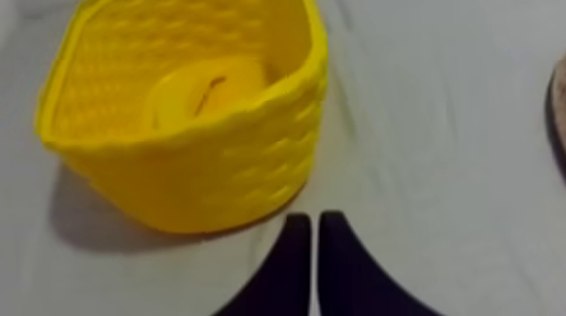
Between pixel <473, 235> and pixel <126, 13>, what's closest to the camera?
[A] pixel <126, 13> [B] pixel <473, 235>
[B] pixel <473, 235>
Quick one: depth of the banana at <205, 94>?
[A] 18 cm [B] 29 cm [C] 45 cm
[C] 45 cm
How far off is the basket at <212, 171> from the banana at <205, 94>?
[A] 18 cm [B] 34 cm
[A] 18 cm
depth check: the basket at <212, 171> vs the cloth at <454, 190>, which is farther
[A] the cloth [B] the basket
[A] the cloth
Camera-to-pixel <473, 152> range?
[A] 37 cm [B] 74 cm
[A] 37 cm
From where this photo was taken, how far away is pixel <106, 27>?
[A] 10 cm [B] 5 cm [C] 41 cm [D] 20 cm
[C] 41 cm
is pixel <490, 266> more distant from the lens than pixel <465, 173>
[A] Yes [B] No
[B] No
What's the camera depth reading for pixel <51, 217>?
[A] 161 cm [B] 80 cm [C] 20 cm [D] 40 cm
[D] 40 cm
